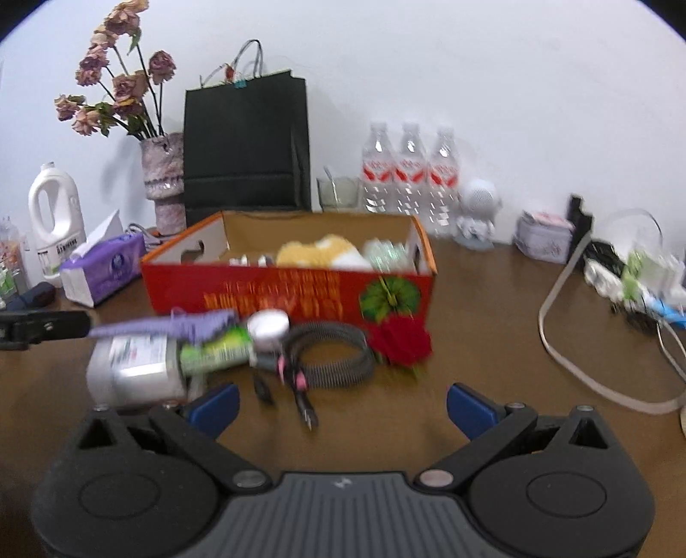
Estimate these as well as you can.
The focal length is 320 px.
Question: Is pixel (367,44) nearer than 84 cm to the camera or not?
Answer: yes

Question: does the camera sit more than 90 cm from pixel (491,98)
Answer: no

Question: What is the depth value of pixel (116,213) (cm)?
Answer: 39.9 cm

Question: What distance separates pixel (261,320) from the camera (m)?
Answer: 0.307 m

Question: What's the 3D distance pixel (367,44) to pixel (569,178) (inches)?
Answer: 19.5 in

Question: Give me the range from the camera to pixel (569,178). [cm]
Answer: 50.6 cm

